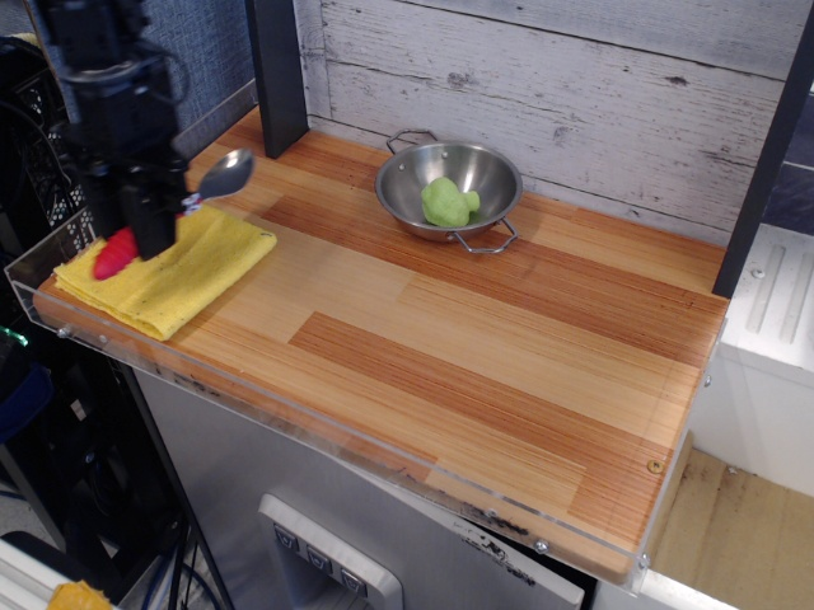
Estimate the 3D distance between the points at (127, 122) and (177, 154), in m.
0.03
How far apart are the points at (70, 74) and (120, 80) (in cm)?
2.4
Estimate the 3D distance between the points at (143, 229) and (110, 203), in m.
0.04
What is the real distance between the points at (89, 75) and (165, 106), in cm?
5.1
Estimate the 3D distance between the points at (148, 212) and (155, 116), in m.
0.05
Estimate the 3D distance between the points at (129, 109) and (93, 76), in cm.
2.8
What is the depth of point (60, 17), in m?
0.38
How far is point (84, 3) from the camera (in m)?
0.38
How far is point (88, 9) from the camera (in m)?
0.38
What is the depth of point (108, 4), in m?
0.38
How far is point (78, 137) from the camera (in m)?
0.43
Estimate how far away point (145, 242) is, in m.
0.44
